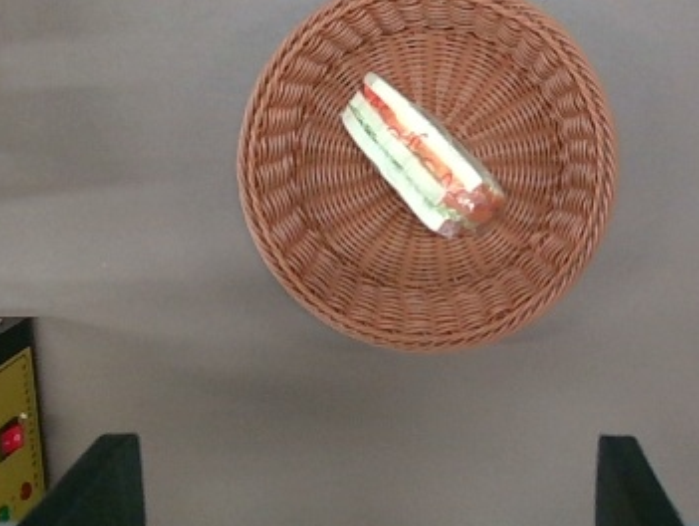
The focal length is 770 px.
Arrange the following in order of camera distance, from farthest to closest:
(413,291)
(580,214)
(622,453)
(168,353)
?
(168,353)
(413,291)
(580,214)
(622,453)

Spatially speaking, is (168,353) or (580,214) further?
(168,353)

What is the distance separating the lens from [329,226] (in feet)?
2.024

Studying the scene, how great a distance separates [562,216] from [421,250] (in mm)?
116

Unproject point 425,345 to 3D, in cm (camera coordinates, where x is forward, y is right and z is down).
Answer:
(57.9, 5.7, 6.1)

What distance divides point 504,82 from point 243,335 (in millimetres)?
298

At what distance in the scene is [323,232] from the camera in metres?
0.616

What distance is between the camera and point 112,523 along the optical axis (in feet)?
0.454

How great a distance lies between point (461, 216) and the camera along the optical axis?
1.809ft

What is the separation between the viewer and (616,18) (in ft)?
1.888

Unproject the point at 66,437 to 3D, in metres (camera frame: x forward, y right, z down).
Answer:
(0.717, -0.244, 0.150)

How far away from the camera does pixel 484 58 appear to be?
576 millimetres

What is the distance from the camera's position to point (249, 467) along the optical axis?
2.261 feet

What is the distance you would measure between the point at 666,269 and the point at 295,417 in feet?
1.097

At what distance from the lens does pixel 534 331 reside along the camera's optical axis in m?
0.640

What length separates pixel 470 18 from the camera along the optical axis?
555 millimetres

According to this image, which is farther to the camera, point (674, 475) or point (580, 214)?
point (674, 475)

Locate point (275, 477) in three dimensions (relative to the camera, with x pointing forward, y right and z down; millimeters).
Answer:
(689, -61, 182)

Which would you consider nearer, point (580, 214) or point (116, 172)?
point (580, 214)

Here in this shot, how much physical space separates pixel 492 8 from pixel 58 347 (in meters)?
0.448

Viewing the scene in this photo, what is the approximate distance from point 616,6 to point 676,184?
0.151 meters

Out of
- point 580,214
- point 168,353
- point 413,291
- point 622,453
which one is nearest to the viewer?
point 622,453

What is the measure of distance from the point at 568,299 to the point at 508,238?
0.262ft
